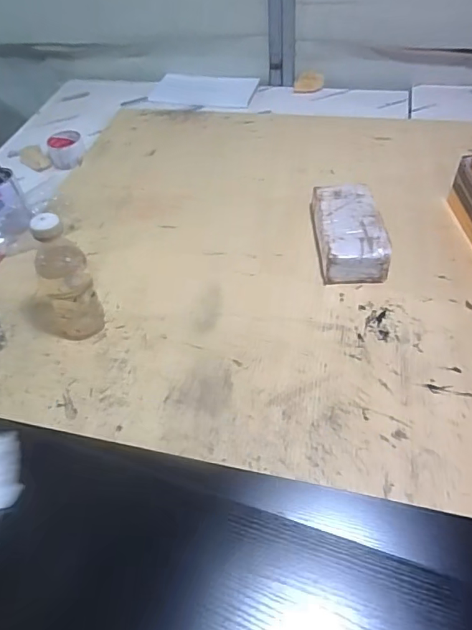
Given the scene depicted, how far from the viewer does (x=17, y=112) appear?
166.7cm

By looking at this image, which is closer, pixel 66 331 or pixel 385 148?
pixel 66 331

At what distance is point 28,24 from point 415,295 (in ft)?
4.75

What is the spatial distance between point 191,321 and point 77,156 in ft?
2.06

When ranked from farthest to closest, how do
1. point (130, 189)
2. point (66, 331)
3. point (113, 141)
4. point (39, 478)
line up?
point (113, 141) > point (130, 189) > point (66, 331) > point (39, 478)

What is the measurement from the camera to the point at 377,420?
0.63 m

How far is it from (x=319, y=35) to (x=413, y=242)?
0.76 meters

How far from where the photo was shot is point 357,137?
43.67 inches

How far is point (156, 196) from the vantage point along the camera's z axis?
3.356 ft

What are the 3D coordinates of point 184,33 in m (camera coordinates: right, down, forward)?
(-0.152, -0.830, 1.375)

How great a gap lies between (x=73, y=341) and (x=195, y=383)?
231mm

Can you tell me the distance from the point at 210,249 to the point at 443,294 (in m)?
0.42

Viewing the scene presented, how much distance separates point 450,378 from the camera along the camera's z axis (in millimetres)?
669

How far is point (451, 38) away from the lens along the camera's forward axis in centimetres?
129.5

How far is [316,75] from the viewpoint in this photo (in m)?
1.33

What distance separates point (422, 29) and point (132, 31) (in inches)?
33.04

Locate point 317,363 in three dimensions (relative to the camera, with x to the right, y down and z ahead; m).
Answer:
(0.122, 0.074, 0.702)

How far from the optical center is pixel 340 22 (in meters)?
1.27

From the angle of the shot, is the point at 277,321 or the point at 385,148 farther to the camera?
the point at 385,148

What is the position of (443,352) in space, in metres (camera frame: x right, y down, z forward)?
(0.313, 0.056, 0.705)

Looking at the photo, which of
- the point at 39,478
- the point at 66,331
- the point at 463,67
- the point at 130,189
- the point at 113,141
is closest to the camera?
the point at 39,478

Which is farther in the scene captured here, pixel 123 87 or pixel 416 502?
pixel 123 87

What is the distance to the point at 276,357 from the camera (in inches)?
27.91
